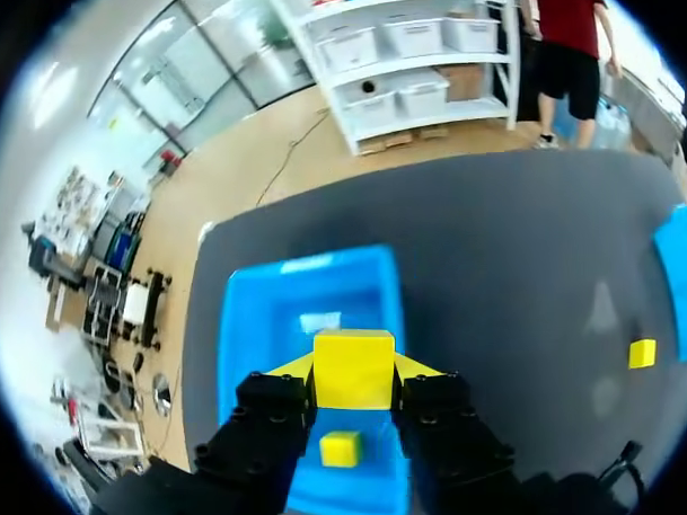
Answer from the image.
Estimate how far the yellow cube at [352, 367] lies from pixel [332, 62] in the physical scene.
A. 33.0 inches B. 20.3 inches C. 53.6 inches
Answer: C
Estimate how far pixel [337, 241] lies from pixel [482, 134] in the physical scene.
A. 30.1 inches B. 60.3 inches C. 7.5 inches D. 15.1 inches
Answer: B
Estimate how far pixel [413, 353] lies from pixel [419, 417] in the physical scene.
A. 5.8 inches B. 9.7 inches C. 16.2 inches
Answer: A
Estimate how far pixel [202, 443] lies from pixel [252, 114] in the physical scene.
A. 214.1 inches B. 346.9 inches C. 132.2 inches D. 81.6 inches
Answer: C
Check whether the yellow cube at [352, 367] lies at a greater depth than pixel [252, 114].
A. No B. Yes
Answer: A
